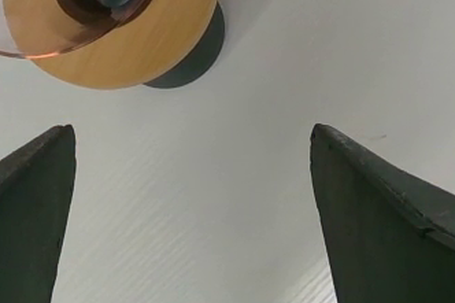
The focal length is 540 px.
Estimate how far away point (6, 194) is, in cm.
9.6
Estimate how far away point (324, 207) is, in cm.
13.4
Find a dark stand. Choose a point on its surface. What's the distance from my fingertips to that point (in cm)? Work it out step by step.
Where the fingertips would meet: at (191, 136), depth ≈ 14.9 cm
Dark stand: at (203, 56), depth ≈ 39.7 cm
Forward = object depth − fingertip depth = 39.7 − 14.9 = 24.8 cm
Right of the fingertips ≈ 0.7 cm
Down from the fingertips ≈ -3.1 cm
Total distance = √(forward² + right² + down²) = √(24.8² + 0.7² + (-3.1)²) = 25.0 cm
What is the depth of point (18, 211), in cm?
10.3
